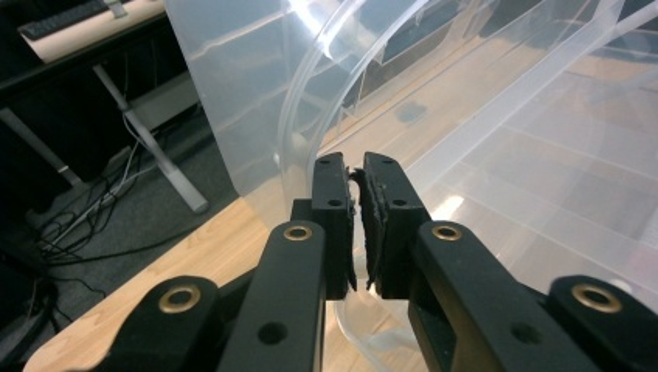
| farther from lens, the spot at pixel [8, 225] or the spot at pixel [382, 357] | the spot at pixel [8, 225] |
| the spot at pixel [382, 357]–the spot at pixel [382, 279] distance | 223 mm |
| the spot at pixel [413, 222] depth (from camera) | 83 mm |
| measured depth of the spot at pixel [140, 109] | 1432 mm |
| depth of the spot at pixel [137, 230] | 1431 mm |
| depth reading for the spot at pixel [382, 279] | 88 mm |
